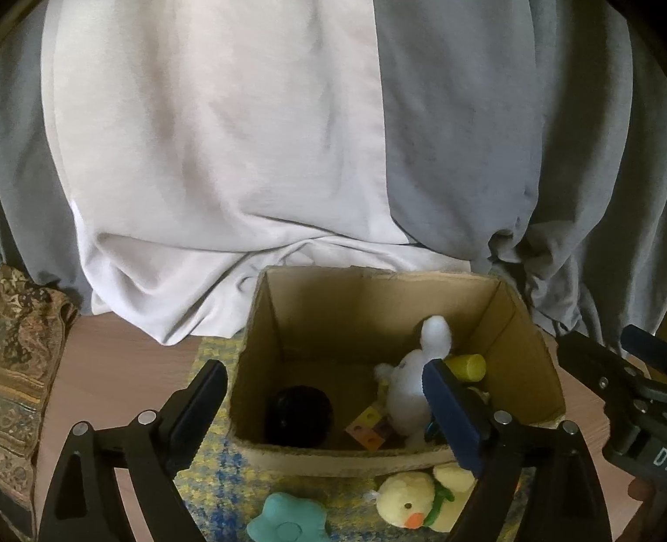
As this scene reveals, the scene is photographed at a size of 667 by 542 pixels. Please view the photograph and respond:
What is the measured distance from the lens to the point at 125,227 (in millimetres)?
203

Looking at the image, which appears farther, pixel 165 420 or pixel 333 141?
pixel 333 141

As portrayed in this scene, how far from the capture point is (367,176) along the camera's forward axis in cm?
35.3

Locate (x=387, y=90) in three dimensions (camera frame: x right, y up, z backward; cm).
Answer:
(6.6, 21.8, -26.7)

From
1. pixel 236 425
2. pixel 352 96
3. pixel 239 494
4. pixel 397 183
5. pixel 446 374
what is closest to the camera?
pixel 446 374

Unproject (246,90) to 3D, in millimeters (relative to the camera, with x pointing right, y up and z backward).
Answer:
(-79, 172, -204)

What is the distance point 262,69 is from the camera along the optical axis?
0.187 metres

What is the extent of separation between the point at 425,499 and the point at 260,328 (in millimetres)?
199

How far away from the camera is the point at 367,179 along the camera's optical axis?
1.168ft

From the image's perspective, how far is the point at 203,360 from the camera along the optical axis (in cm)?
31.3

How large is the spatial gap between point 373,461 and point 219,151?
1.021ft

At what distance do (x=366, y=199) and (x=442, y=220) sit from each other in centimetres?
11.2

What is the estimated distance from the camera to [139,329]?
345mm

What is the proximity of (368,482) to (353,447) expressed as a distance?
0.143ft

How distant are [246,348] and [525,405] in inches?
9.32

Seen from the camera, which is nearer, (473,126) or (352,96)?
(473,126)

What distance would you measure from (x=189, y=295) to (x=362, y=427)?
0.259m

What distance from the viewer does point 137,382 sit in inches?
10.88

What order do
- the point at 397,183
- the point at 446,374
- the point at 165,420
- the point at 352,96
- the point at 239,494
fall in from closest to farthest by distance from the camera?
the point at 165,420
the point at 446,374
the point at 239,494
the point at 352,96
the point at 397,183

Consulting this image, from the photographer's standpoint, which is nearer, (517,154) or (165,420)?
(165,420)

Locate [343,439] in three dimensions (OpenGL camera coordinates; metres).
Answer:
(0.011, -0.172, -0.238)

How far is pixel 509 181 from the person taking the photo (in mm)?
260

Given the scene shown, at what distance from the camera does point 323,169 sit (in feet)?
0.909
